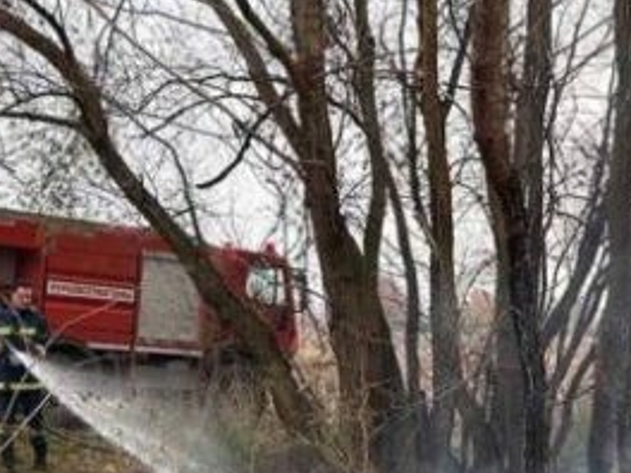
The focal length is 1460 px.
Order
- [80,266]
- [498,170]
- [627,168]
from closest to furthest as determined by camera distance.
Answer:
[498,170] → [627,168] → [80,266]

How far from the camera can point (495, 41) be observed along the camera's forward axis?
678 cm

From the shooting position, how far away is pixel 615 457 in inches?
365

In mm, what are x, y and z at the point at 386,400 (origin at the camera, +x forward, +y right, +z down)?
(11064, 536, 1245)

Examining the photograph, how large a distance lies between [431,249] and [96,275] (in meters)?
6.45

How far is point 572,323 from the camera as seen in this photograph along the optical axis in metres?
10.5

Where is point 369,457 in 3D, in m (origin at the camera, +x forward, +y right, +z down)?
(9.68, 0.36, 1.47)

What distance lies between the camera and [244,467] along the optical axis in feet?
34.4

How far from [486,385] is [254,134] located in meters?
2.59

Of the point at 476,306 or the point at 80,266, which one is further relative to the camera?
the point at 80,266

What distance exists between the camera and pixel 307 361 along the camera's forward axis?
40.2 ft

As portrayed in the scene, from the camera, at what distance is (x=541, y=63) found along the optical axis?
387 inches

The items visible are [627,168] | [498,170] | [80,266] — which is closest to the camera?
[498,170]

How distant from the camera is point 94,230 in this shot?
13.9 meters

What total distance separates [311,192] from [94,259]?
576 cm

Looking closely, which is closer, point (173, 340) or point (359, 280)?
point (359, 280)

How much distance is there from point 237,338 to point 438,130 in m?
3.40

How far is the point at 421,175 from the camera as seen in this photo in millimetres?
11461

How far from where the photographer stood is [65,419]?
1366 cm

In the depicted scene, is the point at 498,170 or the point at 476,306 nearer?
the point at 498,170

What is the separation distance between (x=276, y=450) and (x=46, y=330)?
426 centimetres

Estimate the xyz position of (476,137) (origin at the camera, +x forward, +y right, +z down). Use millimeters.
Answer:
(6941, 769, -473)

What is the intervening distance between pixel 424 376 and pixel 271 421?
4.16 ft
